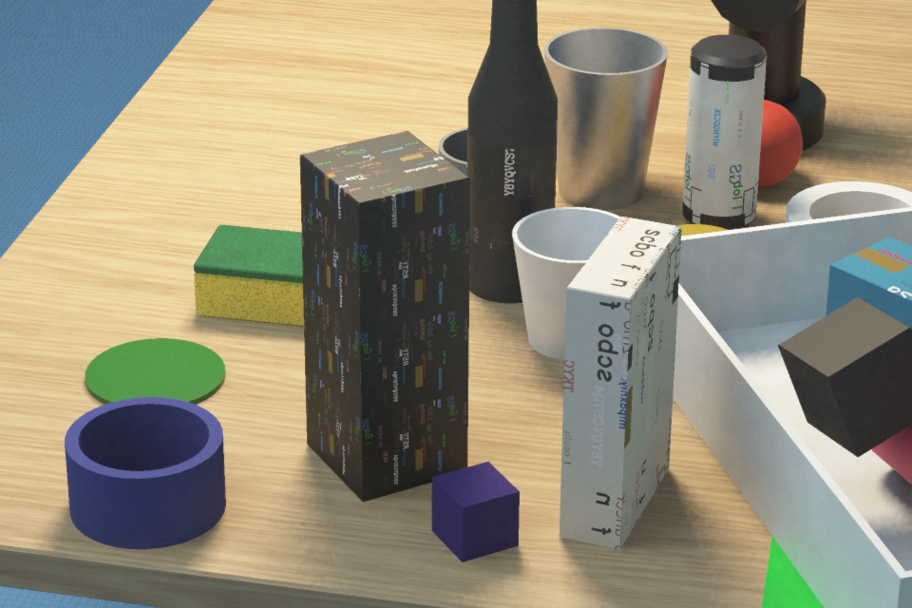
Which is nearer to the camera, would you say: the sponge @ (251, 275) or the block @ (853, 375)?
block
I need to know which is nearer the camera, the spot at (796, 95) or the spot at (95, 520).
spot at (95, 520)
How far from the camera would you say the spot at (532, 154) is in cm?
170
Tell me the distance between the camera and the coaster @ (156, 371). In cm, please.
166
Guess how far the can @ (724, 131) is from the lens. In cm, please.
181
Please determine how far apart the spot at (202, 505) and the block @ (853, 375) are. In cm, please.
38
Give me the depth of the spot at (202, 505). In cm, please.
149
